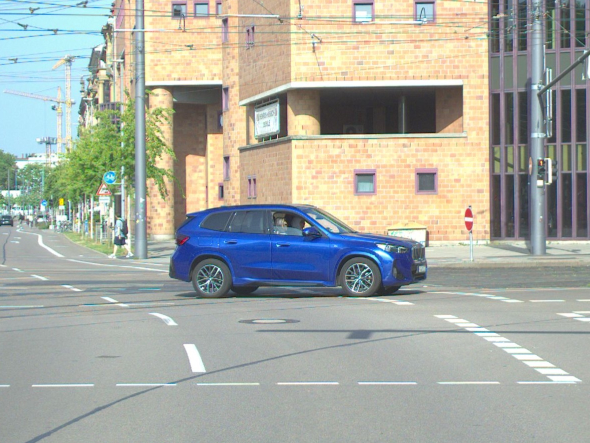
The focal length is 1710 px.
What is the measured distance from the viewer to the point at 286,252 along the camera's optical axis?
29.4 m

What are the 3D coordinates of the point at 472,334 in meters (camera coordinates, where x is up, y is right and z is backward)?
(-1.34, 2.11, -20.34)

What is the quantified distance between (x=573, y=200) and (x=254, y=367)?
5013 cm

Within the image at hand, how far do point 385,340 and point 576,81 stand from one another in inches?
1859

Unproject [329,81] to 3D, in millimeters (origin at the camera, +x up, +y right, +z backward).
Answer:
(5469, 1374, -67195)

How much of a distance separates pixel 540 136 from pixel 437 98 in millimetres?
9906

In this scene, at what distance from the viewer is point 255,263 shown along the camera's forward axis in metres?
29.6

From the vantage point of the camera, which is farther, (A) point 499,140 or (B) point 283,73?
(B) point 283,73

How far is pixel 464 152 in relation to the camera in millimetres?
66658

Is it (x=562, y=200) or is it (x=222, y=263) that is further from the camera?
(x=562, y=200)

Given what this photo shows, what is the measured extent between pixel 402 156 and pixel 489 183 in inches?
139

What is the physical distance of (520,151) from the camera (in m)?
67.0

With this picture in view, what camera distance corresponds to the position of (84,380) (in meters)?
15.3

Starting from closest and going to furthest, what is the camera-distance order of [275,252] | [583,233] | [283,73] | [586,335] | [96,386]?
[96,386], [586,335], [275,252], [583,233], [283,73]

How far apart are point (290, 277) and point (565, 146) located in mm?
37845

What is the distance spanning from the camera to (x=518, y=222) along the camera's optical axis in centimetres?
6690

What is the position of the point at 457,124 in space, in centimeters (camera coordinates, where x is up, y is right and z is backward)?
(388, 658, -6901)

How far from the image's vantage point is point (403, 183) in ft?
220

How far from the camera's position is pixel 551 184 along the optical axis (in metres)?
58.5

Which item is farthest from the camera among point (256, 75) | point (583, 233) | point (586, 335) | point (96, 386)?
point (256, 75)

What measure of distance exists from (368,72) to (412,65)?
68.9 inches

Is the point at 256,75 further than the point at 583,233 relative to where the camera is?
Yes

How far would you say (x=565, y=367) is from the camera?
1661 centimetres
